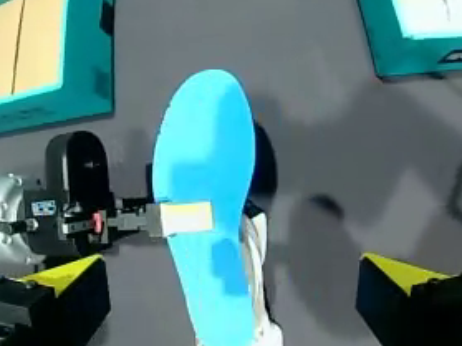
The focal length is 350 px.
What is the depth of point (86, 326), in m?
0.086
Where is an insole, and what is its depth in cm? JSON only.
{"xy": [207, 179], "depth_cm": 28.3}
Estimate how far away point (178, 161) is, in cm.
29.2
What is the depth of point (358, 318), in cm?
42.2
